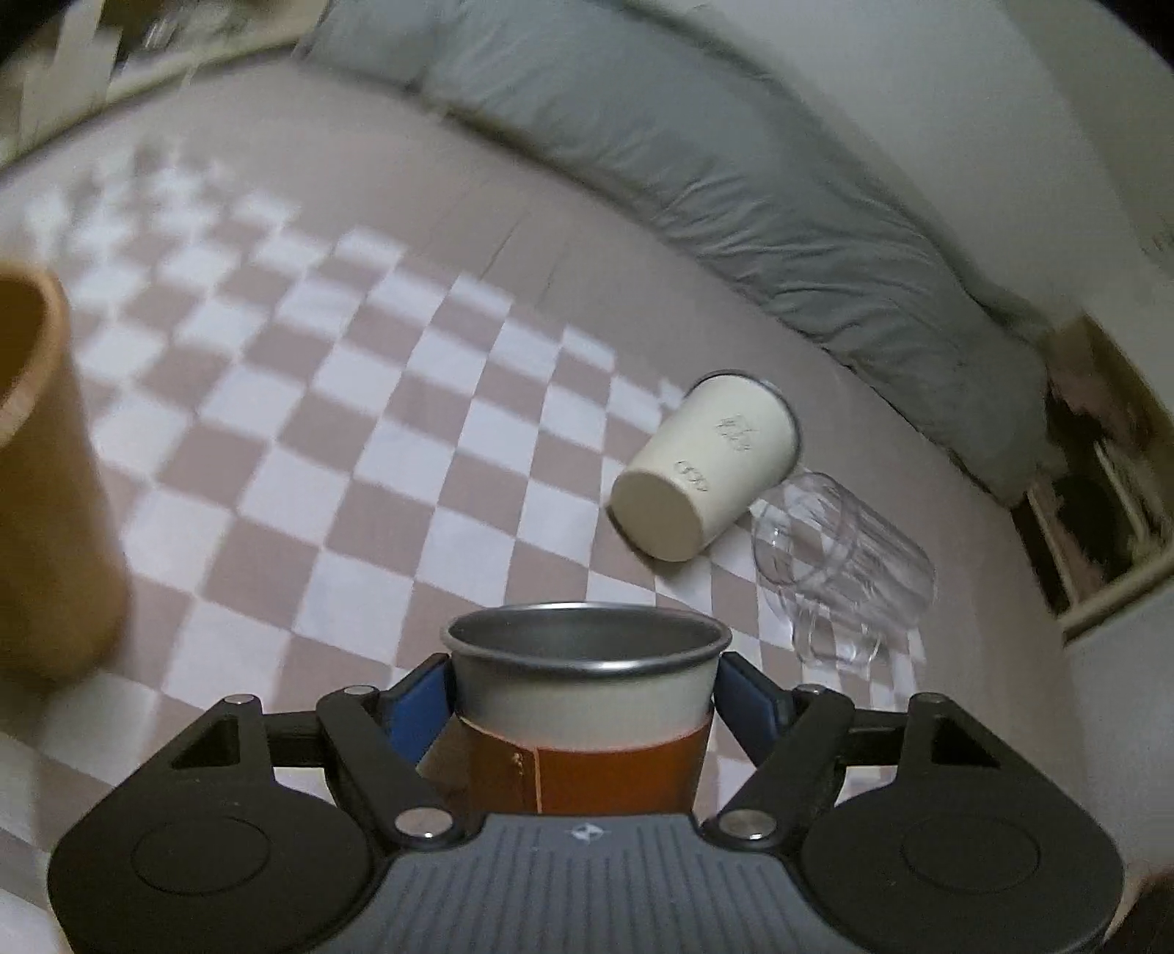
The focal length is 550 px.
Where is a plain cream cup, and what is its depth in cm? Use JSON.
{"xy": [731, 442], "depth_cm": 27.5}
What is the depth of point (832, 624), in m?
0.359
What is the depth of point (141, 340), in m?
0.183
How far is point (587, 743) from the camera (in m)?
0.111
